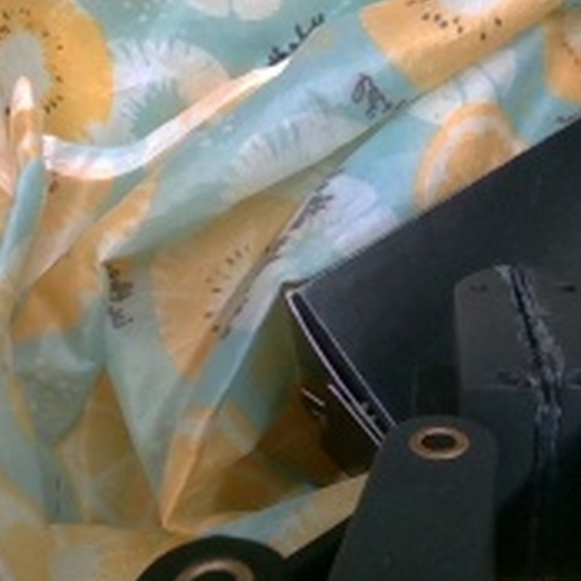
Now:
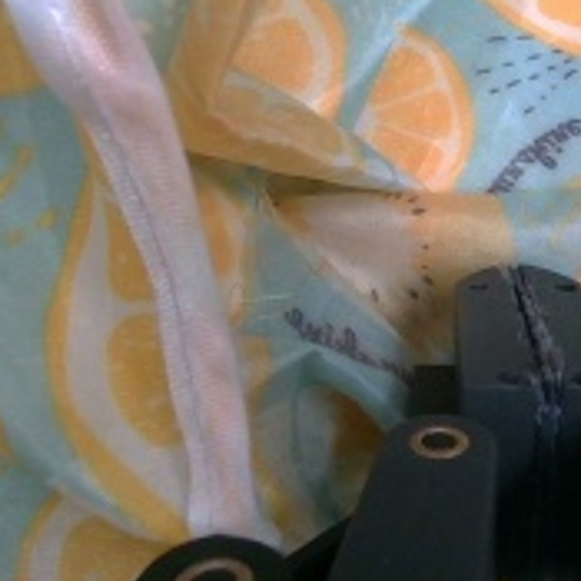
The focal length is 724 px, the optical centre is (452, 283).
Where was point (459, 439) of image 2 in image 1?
on the gripper
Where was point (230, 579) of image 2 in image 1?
on the gripper
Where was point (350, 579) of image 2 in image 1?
on the gripper
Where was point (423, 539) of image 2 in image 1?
on the gripper
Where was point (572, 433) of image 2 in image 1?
on the gripper
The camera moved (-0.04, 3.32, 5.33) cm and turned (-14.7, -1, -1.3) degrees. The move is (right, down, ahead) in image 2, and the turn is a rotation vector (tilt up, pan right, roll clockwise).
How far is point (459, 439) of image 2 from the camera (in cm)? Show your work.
Same point in image 1: it moves with the camera, so can't triangulate
Depth ≈ 7.0 cm
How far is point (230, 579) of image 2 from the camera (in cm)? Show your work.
Same point in image 1: it moves with the camera, so can't triangulate
Depth ≈ 6.0 cm
